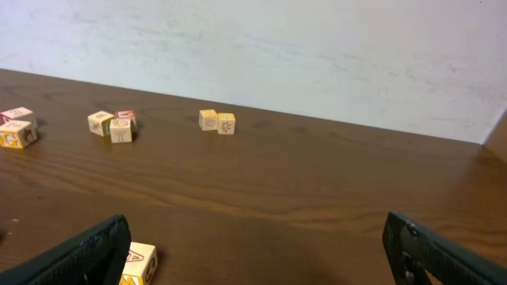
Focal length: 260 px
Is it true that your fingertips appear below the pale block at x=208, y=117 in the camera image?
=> Yes.
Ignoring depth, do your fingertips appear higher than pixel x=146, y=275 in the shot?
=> Yes.
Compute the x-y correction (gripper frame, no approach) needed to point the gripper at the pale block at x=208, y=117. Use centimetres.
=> The gripper should go 8.0 cm left and 8.5 cm down.
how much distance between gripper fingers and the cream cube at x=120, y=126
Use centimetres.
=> 37.2 cm, roughly.
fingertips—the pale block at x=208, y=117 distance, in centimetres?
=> The gap is 39.3 cm.
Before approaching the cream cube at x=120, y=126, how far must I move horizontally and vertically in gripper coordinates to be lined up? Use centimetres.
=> The in-plane displacement from the gripper axis to the cream cube at x=120, y=126 amounts to 20.6 cm left and 7.3 cm down.
